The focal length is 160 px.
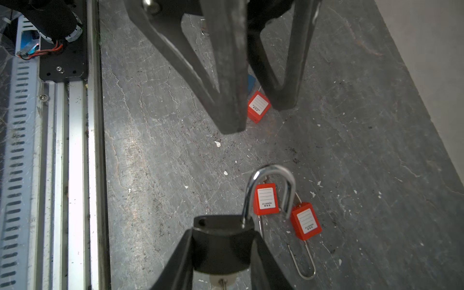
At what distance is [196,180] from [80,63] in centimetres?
28.9

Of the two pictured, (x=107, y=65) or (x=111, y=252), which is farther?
(x=107, y=65)

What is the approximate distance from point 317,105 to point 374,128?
5.28 inches

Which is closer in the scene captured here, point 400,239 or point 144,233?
point 144,233

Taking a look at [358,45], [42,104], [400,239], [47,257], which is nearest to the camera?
[47,257]

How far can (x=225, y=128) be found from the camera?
0.081m

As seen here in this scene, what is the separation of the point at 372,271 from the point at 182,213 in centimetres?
34.5

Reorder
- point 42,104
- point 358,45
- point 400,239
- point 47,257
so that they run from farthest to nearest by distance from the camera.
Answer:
point 358,45, point 400,239, point 42,104, point 47,257

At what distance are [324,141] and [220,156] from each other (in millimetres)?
216

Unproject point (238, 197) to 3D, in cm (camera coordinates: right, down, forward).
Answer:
(2.7, 8.5, 28.5)

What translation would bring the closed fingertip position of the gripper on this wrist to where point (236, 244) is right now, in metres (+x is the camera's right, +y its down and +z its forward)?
(0.008, -0.004, -0.014)

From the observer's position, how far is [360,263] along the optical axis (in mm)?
287

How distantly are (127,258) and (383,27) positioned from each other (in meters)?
0.753

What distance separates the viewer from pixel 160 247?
25.3cm

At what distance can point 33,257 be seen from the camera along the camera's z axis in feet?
0.751

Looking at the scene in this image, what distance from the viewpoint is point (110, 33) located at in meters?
0.330

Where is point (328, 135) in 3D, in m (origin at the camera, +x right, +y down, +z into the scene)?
(0.221, -0.019, 0.338)

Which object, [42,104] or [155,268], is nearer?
[155,268]

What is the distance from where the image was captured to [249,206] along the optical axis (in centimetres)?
9.1

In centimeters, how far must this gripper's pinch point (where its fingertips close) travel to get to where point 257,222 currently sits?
21.0

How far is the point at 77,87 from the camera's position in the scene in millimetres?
295

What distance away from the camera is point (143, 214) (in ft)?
0.856

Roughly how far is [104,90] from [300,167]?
1.290 ft

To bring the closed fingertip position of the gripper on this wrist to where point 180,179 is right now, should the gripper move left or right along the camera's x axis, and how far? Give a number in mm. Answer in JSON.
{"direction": "left", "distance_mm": 70}

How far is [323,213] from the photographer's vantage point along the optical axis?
0.299 meters

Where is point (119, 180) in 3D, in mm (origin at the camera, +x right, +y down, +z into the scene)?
(-167, 54, 268)

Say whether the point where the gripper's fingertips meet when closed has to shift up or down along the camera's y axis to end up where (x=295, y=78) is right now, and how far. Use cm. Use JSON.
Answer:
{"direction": "up", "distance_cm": 8.9}
